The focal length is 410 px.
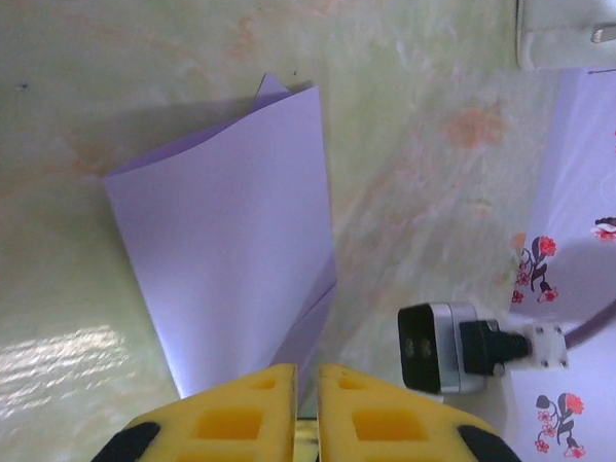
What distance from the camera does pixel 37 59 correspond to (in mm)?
90

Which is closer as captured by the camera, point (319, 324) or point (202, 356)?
point (202, 356)

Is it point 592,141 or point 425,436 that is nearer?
point 425,436

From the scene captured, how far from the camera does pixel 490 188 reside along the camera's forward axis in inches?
15.50

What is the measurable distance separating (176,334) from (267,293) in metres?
0.04

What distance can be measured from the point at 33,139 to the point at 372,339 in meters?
0.21

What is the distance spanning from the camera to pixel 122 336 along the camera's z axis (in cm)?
12.1

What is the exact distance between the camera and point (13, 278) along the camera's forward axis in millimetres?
95

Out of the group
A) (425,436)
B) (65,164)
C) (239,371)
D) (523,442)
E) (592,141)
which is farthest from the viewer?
(523,442)

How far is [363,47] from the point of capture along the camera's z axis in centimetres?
18.6

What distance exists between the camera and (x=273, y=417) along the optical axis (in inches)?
2.61

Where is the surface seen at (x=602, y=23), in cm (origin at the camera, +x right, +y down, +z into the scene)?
(23.1, -16.3, 31.9)

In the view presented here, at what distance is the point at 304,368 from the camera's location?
8.00 inches

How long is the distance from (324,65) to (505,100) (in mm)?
278

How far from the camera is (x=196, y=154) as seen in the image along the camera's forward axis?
12.8 centimetres

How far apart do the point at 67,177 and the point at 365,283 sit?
0.557 ft

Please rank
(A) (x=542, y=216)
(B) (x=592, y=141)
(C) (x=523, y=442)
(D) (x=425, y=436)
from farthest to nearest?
(C) (x=523, y=442)
(A) (x=542, y=216)
(B) (x=592, y=141)
(D) (x=425, y=436)

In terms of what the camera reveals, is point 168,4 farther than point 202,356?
No

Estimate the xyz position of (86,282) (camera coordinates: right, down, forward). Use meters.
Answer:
(-0.061, 0.014, 0.109)

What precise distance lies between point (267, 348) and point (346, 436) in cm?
11.9

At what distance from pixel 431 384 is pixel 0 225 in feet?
0.57

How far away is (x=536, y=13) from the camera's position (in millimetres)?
337

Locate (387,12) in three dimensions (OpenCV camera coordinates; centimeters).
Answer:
(3.8, -10.6, 19.5)
